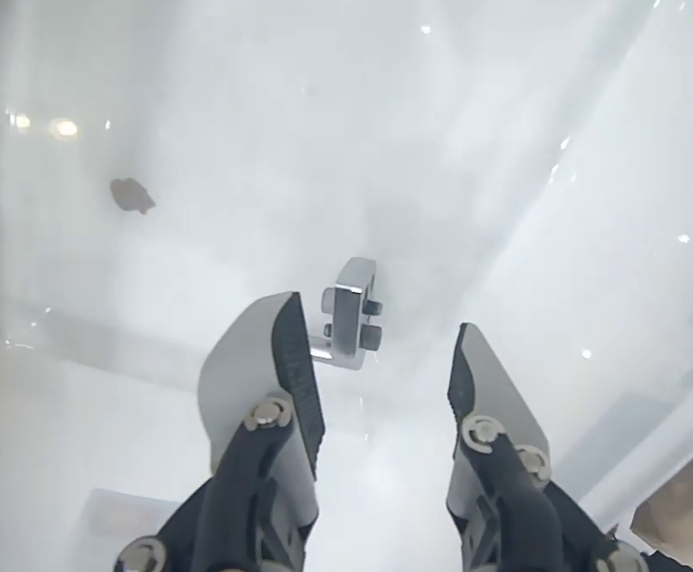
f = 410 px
The white tub at <416, 94> is how far from the camera? No need to be exact. Tell me briefly.
Answer: Depth: 0.13 metres.
I need to know which is nearer the camera, the spot at pixel <406, 373> or the spot at pixel <625, 118>. Answer in a sentence.
Answer: The spot at pixel <625, 118> is in front.
Which is at a greater distance from the camera, the spot at pixel <496, 511> or the spot at pixel <396, 248>? Answer in a sentence.
Answer: I think the spot at pixel <396, 248>.
I'm wondering how far the spot at pixel <285, 474> is from the white tub at <416, 94>. No need to be exact. Tell me briefly.
Answer: Straight line: 0.12 metres.
camera to the spot at pixel <40, 9> distance pls
No need to be exact. Tell me briefly.
Answer: 0.11 metres or so.
